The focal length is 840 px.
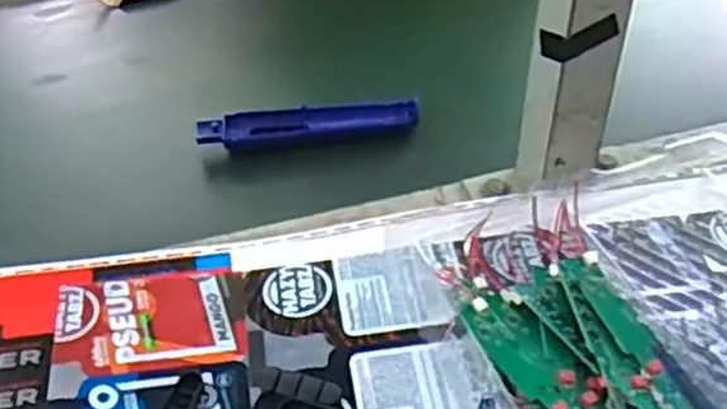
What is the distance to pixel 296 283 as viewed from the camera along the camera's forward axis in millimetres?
535

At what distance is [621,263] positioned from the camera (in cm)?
53.8

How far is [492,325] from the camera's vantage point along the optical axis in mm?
483

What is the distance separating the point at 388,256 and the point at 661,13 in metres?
0.413

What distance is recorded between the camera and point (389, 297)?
0.523 metres

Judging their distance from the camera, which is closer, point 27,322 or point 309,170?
point 27,322

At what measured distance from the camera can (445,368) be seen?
0.483m

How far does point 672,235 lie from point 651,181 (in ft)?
0.157

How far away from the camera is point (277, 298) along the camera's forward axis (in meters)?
0.527

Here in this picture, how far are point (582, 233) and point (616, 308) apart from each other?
60mm

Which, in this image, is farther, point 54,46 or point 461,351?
point 54,46

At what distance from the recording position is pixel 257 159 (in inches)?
26.13

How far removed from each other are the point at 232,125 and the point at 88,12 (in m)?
0.270

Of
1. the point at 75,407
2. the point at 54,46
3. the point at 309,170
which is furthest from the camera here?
the point at 54,46

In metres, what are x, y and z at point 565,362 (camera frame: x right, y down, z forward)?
(0.111, 0.087, 0.468)

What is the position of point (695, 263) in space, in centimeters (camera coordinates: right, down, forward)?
(21.0, 3.7, 54.5)

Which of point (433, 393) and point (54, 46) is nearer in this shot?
point (433, 393)

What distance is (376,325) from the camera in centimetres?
50.8

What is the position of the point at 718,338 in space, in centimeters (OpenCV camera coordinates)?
(20.6, 7.8, 50.0)

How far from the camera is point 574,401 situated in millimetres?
448

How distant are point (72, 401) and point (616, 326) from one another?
12.33 inches

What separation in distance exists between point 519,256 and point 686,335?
0.349ft

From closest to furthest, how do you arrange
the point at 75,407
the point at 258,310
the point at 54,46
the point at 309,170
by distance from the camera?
the point at 75,407 → the point at 258,310 → the point at 309,170 → the point at 54,46
